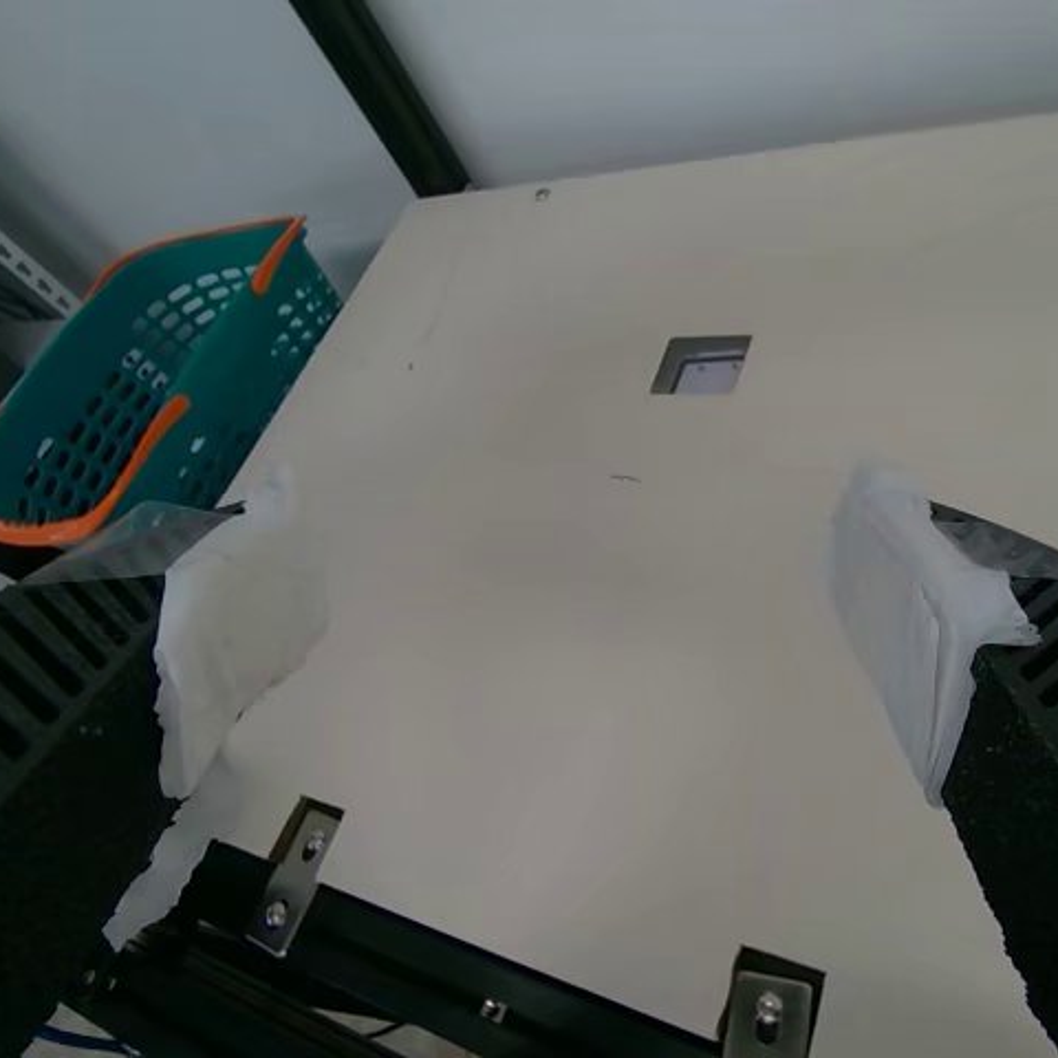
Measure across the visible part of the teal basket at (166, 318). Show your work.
True size ≈ 37.5 cm
Edges: (33, 546), (299, 219)
Size in the image = √((299 - 33)² + (546 - 219)²) = 422 px
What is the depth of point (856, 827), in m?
0.388
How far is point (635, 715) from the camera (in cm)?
45.9
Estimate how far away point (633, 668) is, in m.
0.473
